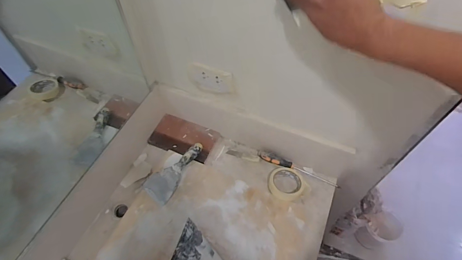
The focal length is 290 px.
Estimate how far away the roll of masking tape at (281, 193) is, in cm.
81.1
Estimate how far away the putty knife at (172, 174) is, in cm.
83.0
